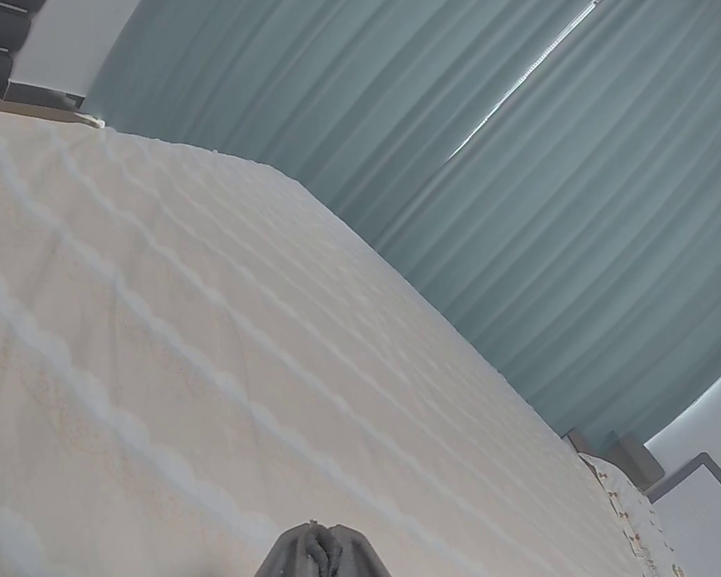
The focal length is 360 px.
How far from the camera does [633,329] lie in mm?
1431

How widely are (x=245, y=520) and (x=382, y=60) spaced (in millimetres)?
1595

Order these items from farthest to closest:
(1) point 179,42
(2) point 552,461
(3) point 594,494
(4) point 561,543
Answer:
1. (1) point 179,42
2. (3) point 594,494
3. (2) point 552,461
4. (4) point 561,543

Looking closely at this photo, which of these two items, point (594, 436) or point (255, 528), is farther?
point (594, 436)

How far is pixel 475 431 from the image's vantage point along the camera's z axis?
0.510 meters

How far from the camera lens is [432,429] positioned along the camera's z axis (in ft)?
1.302

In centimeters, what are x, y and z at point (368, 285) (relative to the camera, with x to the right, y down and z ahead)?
(1.5, -0.6, 70.4)

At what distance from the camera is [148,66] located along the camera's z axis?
1433 millimetres

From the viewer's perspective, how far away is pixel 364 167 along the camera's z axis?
1447 millimetres

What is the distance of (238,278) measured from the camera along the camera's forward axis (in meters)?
0.344

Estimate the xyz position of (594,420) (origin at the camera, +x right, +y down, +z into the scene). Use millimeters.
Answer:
(1192, 610, 1556)

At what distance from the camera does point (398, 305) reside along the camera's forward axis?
0.765 m

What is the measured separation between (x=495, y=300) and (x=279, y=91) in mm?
1255

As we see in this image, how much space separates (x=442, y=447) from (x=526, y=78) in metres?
1.469

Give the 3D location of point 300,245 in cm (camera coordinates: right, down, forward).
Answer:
(-9.7, -7.0, 58.0)

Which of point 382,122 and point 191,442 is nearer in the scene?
point 191,442

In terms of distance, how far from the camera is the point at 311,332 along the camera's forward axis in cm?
36.7

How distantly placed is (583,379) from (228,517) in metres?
1.793

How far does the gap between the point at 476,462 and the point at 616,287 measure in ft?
4.584

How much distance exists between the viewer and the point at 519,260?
1442 millimetres

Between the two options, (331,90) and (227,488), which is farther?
(331,90)

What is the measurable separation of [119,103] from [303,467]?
6.624 ft

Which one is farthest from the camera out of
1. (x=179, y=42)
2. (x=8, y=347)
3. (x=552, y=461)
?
(x=179, y=42)
